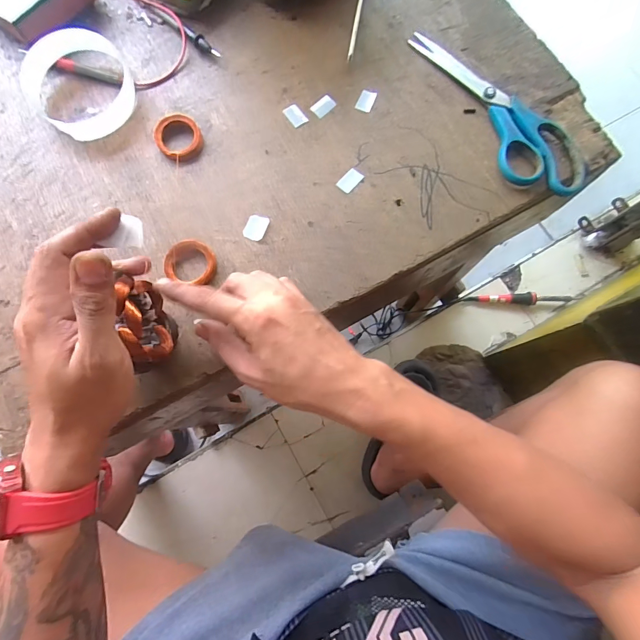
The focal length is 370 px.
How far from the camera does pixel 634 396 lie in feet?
1.079

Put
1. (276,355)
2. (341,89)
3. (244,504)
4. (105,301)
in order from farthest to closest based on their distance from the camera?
(244,504), (341,89), (276,355), (105,301)

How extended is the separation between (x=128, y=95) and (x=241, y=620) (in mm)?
559

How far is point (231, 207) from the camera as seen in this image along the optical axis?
1.157 ft

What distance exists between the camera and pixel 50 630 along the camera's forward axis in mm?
226

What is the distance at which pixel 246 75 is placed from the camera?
390 mm

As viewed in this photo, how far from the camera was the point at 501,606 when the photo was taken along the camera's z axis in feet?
1.153

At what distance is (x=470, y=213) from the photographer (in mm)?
352

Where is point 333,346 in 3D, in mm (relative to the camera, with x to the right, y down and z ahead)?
(10, 19, 266)

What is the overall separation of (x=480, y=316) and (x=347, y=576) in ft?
2.060

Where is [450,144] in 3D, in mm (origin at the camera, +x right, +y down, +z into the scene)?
(131, -178, 371)

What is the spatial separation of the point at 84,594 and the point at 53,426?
0.121m

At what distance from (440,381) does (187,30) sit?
742mm

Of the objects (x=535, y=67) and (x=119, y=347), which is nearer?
(x=119, y=347)

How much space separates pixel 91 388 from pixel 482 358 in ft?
2.490

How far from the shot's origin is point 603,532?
241mm

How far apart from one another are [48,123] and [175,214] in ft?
0.560

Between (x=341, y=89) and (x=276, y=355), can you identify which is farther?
(x=341, y=89)

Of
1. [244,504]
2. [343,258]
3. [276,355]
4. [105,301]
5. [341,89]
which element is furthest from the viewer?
[244,504]

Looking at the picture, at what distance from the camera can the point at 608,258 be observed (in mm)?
880

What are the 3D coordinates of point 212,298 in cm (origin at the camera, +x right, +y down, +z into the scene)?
(-7.6, -1.5, 25.9)

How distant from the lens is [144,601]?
422 mm
